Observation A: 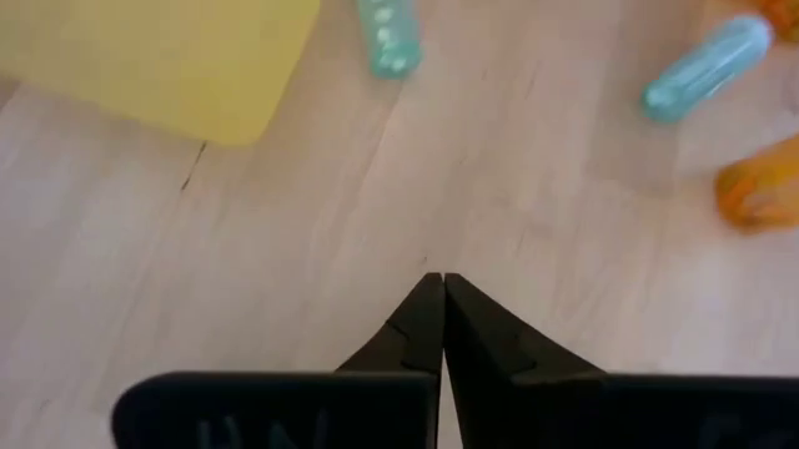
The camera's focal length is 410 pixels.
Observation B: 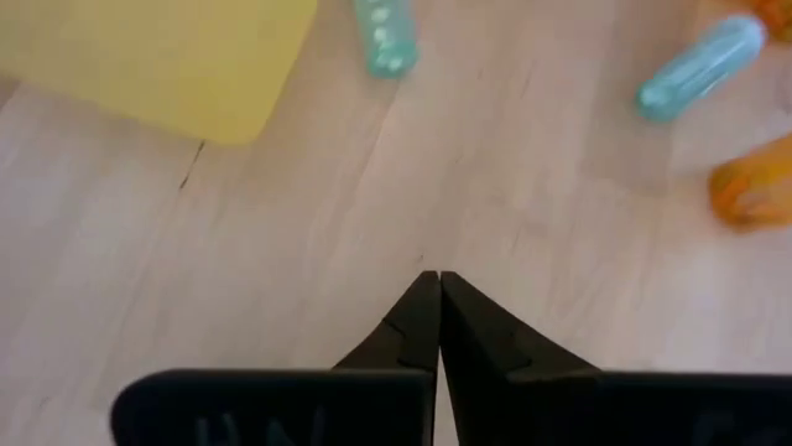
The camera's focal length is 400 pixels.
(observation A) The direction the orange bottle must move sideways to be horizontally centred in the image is left.
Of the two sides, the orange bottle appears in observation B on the right.
